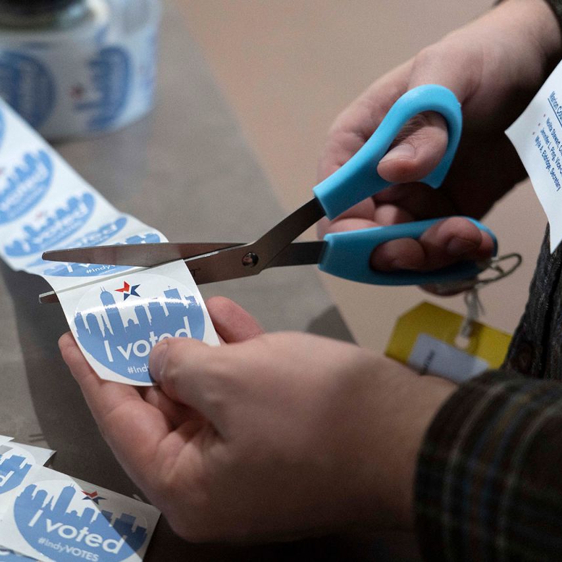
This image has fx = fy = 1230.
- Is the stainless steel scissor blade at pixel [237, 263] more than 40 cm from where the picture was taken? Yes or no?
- yes
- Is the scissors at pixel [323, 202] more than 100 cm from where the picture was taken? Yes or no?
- no
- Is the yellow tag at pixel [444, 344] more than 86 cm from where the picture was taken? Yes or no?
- no
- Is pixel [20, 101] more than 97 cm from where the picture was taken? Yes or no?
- no
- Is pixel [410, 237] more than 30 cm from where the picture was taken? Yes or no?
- yes
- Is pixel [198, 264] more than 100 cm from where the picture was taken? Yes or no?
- no
